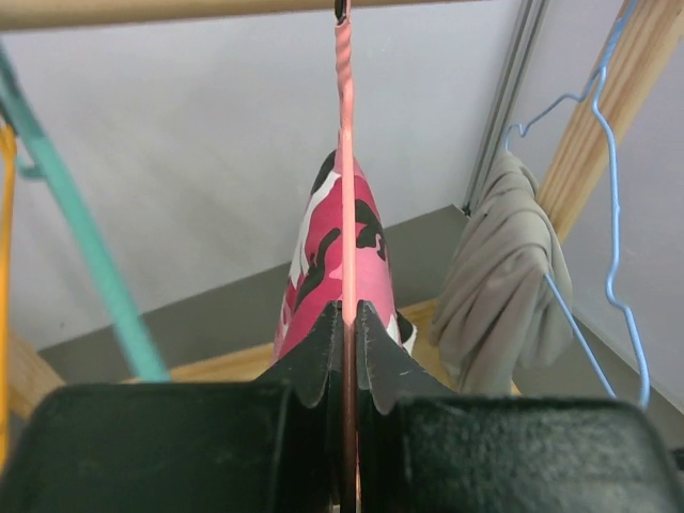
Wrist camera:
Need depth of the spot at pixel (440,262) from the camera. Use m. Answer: 0.854
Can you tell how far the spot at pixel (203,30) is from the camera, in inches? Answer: 19.6
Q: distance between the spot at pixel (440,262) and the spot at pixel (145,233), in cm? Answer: 54.7
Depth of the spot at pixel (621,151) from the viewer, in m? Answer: 0.654
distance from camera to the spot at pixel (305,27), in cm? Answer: 55.4
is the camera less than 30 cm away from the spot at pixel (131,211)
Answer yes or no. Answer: No
